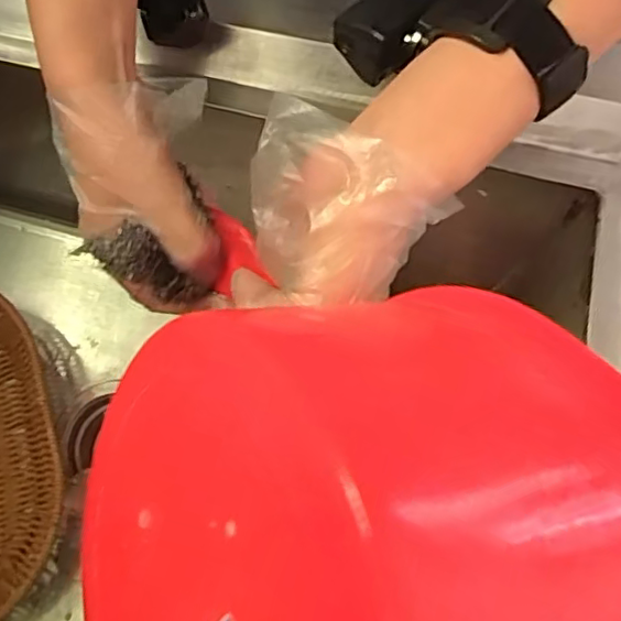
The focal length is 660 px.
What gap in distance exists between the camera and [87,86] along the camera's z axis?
0.889 feet

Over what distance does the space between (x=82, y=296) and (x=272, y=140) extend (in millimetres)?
394

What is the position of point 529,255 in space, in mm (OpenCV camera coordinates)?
(141, -38, 455)

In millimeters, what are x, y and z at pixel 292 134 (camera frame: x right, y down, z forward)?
(-8, -69, 251)

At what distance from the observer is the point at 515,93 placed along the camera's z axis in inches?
9.86

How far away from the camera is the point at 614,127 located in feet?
1.187

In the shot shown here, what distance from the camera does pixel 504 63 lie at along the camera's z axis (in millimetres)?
250

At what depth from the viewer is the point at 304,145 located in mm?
250

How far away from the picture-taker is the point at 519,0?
0.814 feet

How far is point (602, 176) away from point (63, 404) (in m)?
0.453

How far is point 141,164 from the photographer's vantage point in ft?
0.920

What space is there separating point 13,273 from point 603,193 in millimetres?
490

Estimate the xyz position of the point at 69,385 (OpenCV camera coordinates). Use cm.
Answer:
(-21.7, 6.7, 57.9)

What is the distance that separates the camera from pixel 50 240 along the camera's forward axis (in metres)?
0.609

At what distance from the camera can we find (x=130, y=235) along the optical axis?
0.284m
